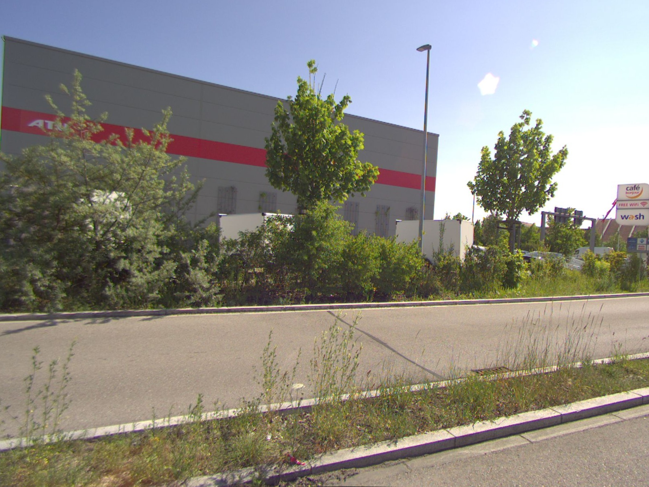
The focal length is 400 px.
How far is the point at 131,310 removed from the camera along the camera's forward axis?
267 inches

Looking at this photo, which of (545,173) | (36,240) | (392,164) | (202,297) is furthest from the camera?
(392,164)

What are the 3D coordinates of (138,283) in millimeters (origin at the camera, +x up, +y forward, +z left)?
(-632, 6807, 3056)

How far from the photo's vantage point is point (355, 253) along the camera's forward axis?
349 inches

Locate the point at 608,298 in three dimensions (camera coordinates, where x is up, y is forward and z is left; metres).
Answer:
(-1.37, 10.00, -7.43)

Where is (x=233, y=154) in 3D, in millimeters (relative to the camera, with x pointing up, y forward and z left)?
(4910, 23448, 5215)

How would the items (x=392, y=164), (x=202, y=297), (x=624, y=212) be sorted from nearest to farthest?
(x=202, y=297) → (x=624, y=212) → (x=392, y=164)

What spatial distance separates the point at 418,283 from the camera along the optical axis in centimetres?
1193

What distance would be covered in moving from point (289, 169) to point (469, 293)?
5.37 meters

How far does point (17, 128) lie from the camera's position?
64.1 feet

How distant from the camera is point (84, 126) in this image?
7.84 m

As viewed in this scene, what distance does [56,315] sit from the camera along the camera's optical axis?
21.0 ft

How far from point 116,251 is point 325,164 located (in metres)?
4.88

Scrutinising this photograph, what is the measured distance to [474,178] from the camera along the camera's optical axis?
44.5 ft

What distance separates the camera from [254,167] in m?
24.0

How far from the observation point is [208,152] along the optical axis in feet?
75.2

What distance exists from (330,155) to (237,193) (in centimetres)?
1520

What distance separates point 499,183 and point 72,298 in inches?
482

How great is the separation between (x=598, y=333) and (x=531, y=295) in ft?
11.0

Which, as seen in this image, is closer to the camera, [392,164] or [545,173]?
[545,173]

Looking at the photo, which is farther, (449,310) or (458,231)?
(458,231)

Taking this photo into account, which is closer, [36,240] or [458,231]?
[36,240]

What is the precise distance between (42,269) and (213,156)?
16.9 m
